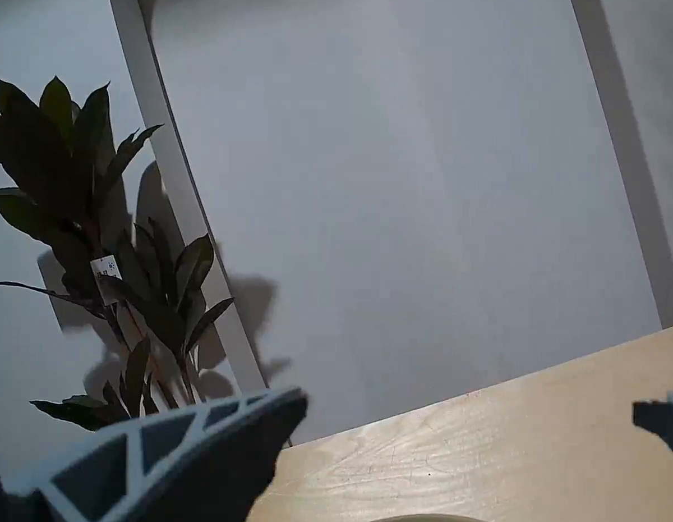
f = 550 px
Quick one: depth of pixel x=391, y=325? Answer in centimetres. It's about 183.4 centimetres away.
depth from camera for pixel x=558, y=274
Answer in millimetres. 1536 millimetres or so.
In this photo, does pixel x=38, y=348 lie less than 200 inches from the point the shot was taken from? yes
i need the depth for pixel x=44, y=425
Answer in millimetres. 2108 millimetres or so.
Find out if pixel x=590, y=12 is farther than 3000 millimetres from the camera no
